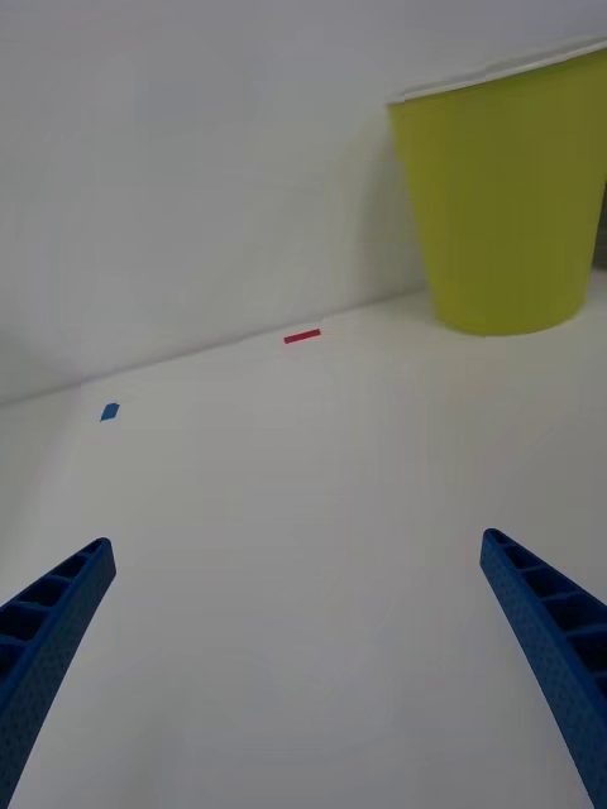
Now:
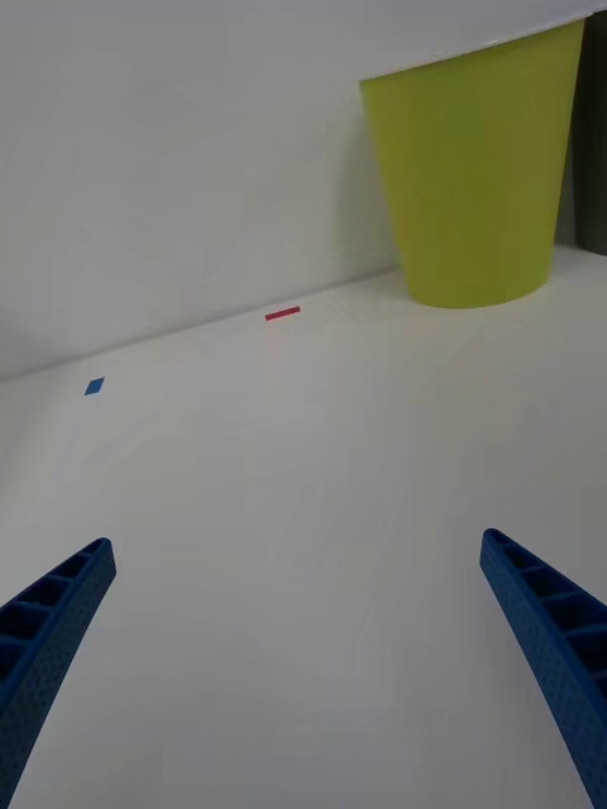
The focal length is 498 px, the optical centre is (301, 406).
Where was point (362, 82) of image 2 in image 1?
[390, 105]
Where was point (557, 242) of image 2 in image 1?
[590, 264]
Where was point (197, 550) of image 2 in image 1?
[217, 606]
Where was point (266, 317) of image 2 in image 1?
[285, 340]
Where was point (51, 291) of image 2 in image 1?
[69, 312]
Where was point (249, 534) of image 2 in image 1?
[272, 589]
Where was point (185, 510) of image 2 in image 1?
[204, 557]
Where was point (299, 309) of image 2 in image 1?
[319, 331]
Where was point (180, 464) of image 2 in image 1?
[198, 503]
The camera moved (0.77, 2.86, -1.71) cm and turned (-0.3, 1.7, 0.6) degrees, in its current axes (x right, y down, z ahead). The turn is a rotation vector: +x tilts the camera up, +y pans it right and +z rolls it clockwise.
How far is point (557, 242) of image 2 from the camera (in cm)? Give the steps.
Same point in image 1: (590, 264)
Lens distortion: small
Corrected for the turn = (590, 264) rotated by (0.3, -1.7, -0.6) degrees = (570, 261)
Disparity in y = 261 - 242 = 19 px
Pixels from centre = 261 - 406 = -145 px
Depth = (focal length × move down - pixels from centre × move ahead) / disparity = (498 × 2.86 - (-145) × (-1.71)) / 19 = (1424.28 - 247.95) / 19 = 1176.33 / 19 = 61.9 cm
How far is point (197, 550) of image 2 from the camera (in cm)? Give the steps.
Same point in image 1: (217, 606)
Lens distortion: small
Corrected for the turn = (217, 606) rotated by (0.3, -1.7, -0.6) degrees = (204, 605)
Disparity in y = 605 - 550 = 55 px
Pixels from centre = 605 - 406 = 199 px
Depth = (focal length × move down - pixels from centre × move ahead) / disparity = (498 × 2.86 - 199 × (-1.71)) / 55 = (1424.28 - (-340.29)) / 55 = 1764.57 / 55 = 32.1 cm
